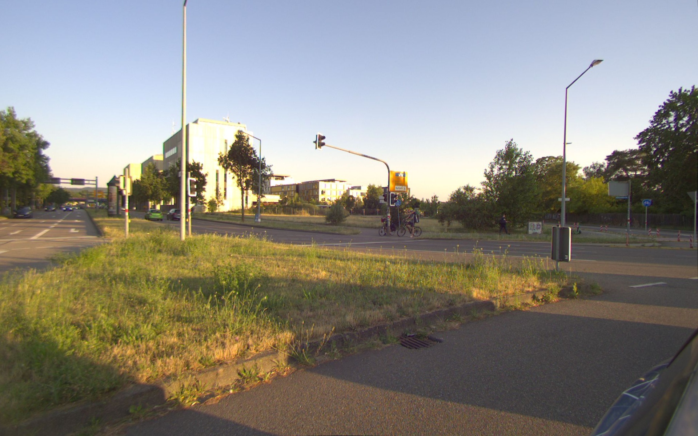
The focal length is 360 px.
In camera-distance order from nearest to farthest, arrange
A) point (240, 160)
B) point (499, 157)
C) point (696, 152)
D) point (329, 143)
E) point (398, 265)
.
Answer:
point (398, 265) → point (329, 143) → point (499, 157) → point (240, 160) → point (696, 152)

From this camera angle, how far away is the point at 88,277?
22.2 ft

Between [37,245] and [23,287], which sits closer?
[23,287]

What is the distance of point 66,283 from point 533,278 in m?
8.43

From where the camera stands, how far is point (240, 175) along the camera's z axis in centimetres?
4521

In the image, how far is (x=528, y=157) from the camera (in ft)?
99.1

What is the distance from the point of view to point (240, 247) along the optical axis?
38.2 ft

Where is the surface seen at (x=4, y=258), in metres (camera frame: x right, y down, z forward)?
(-10.47, 1.34, 11.13)

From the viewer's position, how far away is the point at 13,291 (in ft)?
17.6

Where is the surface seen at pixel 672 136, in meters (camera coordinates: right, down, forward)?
(44.97, -10.15, 49.43)

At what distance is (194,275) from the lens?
695 centimetres

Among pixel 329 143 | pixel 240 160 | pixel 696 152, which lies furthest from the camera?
pixel 696 152

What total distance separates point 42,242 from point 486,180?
30015 mm

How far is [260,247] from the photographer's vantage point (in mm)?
12438

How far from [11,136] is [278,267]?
55.4 meters

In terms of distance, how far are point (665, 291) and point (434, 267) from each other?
443 centimetres

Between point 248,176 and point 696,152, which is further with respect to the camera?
point 696,152

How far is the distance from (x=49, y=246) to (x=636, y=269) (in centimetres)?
2101

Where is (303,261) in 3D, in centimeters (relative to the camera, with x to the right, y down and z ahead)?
(-103, 115, 913)

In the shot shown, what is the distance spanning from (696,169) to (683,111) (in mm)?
11391

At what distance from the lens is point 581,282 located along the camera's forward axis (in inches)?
286

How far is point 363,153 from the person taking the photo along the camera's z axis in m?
24.6

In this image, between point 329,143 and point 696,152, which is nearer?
point 329,143
